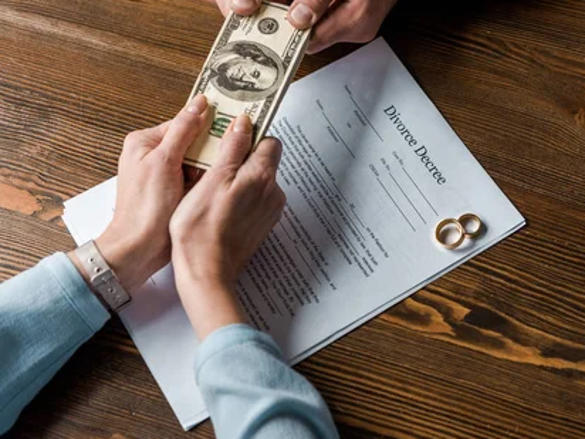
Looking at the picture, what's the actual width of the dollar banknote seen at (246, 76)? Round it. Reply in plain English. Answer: 6cm or so.
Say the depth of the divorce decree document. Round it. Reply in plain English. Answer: About 79cm.
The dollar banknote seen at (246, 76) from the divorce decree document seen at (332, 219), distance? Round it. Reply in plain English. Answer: Close to 12cm.
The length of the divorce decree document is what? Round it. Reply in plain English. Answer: It comes to about 28cm.
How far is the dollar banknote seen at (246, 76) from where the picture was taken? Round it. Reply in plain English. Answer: The depth is 79cm.
